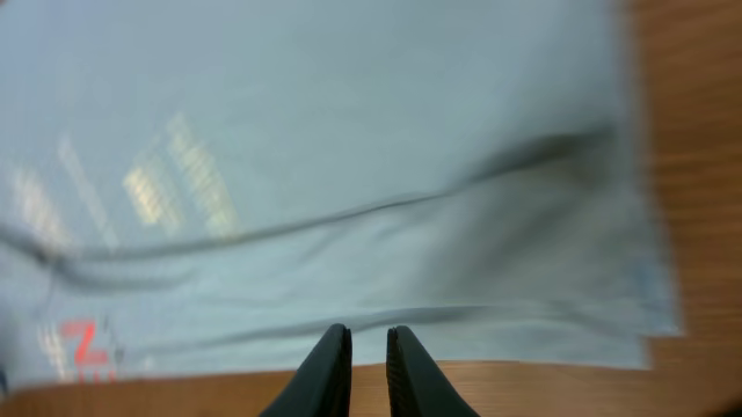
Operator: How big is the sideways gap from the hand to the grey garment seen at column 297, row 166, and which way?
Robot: Approximately 4.6 centimetres left.
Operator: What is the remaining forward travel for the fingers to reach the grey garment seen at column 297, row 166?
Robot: 15.8 centimetres ahead.
